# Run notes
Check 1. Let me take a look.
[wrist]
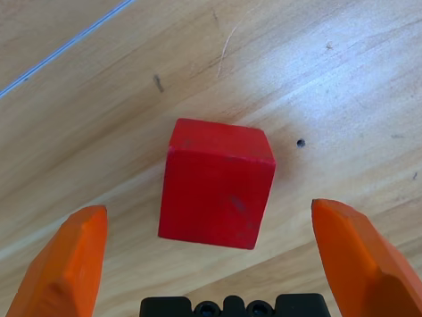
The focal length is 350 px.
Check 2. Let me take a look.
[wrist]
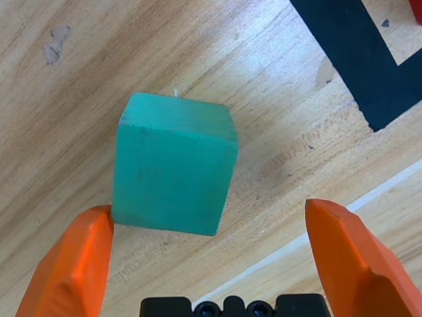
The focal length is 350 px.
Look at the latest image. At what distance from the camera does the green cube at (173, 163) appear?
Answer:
119 mm.
